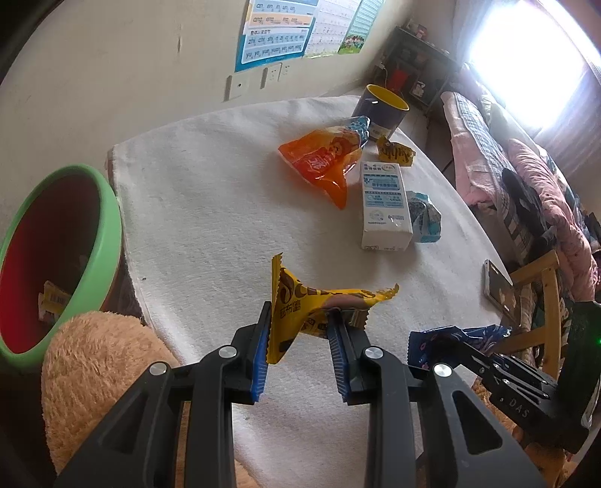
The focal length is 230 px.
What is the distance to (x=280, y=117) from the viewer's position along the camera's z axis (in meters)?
0.323

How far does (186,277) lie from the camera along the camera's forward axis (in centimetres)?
18.5

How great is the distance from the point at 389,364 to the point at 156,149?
1.069 ft

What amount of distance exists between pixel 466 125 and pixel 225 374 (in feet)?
4.034

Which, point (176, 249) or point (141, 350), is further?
point (176, 249)

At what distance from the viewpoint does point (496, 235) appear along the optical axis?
0.440 m

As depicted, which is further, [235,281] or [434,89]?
[434,89]

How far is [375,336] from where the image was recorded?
0.210 metres

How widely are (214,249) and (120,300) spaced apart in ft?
0.346

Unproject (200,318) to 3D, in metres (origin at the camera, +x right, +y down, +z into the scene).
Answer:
(-0.084, 0.055, 0.174)

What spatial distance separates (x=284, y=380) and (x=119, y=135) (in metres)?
0.518

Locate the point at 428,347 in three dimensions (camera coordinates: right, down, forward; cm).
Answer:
(11.2, 8.3, 16.8)

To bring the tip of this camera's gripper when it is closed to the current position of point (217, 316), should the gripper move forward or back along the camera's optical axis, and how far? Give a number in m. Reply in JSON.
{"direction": "forward", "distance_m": 0.049}

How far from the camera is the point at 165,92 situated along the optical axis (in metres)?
0.349

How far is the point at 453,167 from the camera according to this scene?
26.27 inches

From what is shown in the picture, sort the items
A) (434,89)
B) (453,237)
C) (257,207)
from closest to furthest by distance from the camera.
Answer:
(257,207)
(453,237)
(434,89)

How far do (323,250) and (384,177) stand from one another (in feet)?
0.380

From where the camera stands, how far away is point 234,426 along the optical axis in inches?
5.48

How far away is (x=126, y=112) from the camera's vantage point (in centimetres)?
29.2

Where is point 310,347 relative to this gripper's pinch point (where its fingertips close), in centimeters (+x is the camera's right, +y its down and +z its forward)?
(0.9, 4.7, 5.9)

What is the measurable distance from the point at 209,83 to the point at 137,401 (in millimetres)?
654

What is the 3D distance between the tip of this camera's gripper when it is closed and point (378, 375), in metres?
0.070

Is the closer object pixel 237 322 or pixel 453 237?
pixel 237 322

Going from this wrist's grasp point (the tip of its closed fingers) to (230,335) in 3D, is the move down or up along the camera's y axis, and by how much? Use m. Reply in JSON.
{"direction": "down", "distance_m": 0.033}

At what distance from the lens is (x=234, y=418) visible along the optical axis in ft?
0.470

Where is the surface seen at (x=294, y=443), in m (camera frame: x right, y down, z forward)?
(-0.005, 0.161, 0.146)

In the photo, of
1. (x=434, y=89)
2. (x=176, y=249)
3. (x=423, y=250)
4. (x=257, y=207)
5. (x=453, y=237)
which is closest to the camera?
(x=176, y=249)
